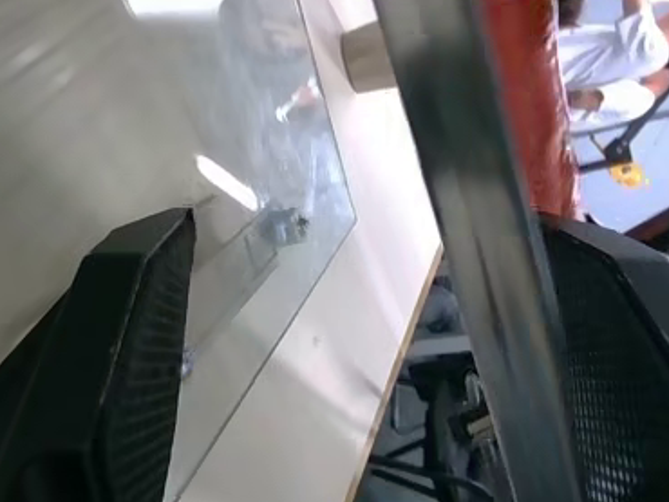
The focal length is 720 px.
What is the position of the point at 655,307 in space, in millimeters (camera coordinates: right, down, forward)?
(31, 5, 70)

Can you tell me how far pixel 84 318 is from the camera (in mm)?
70

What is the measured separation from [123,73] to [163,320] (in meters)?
0.112

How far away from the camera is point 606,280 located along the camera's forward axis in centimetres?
7.5

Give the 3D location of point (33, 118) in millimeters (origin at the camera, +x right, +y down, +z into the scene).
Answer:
(-63, -28, 143)

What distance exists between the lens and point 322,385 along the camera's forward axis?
11.14 inches

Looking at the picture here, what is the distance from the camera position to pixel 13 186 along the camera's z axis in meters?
0.135

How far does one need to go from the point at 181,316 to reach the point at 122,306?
2.8 centimetres

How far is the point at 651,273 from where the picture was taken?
0.074 metres

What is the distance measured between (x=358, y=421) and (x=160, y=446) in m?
0.250

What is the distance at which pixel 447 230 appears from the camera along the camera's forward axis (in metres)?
0.080

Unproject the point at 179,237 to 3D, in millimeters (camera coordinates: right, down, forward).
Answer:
(-21, -2, 98)

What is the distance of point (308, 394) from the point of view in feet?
0.873

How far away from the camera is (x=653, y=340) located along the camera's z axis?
0.222 feet

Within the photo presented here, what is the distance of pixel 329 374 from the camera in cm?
29.4
